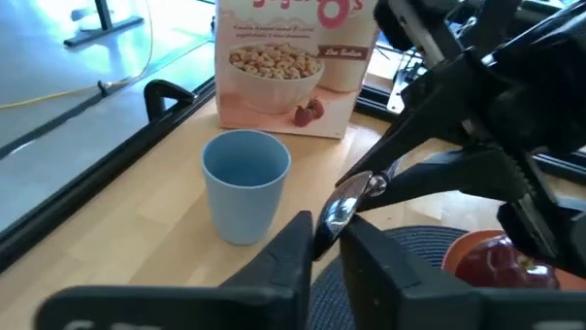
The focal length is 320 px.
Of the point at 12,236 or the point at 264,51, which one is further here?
the point at 264,51

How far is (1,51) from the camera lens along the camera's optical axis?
2122 mm

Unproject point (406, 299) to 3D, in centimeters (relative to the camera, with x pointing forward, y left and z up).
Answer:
(5.5, -2.0, -2.4)

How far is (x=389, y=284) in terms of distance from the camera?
2.45 inches

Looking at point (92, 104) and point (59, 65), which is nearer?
point (92, 104)

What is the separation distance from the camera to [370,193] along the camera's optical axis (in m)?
0.17

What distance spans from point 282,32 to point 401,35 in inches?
8.73

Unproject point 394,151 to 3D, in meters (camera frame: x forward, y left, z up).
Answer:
(0.164, -0.053, 0.007)

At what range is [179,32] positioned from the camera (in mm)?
2757

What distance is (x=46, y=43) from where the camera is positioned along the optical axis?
229.3cm

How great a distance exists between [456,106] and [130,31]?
10.062 ft

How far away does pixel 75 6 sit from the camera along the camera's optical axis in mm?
2821

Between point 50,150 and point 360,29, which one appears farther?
point 50,150

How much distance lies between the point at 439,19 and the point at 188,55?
2587 mm

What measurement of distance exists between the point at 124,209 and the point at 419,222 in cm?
34.2

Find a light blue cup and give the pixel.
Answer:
[245,183]

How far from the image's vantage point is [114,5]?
2.91 m

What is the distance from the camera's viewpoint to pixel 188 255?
1.019ft
